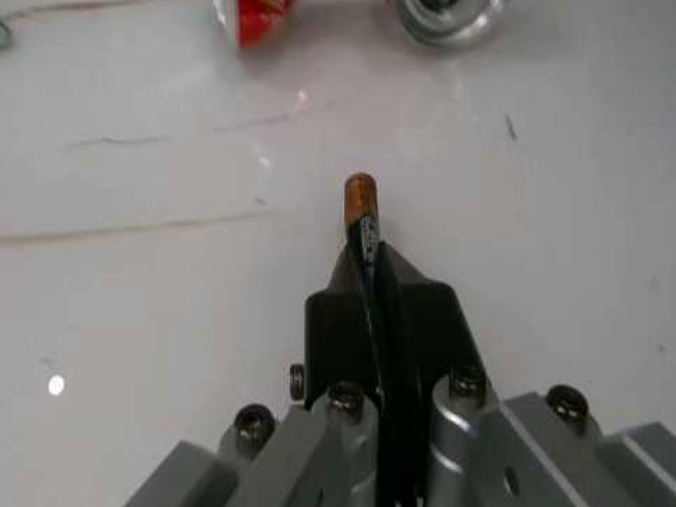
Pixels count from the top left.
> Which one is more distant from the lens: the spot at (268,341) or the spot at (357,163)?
The spot at (357,163).
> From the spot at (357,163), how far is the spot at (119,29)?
Approximately 158 millimetres.
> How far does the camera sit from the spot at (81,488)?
Approximately 122 millimetres.
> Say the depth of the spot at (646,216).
Approximately 156 millimetres.
